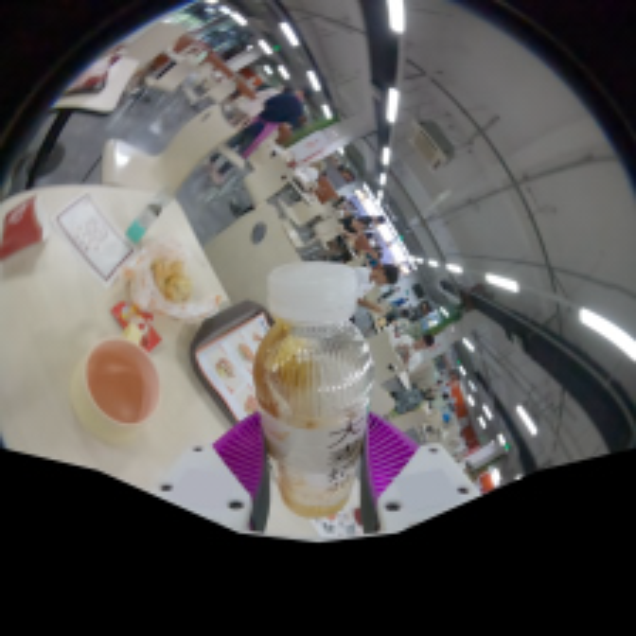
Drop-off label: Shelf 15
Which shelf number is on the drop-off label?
Shelf 15
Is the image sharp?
The image is rather blurry and low in resolution, especially in the background.
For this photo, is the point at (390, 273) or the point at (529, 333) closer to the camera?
The point at (390, 273).
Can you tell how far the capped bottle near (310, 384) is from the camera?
90 mm.
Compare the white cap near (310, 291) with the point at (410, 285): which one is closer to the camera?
The white cap near (310, 291).
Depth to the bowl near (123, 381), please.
212 mm.
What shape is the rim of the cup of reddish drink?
The rim is round.
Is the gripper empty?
No, it isn't.
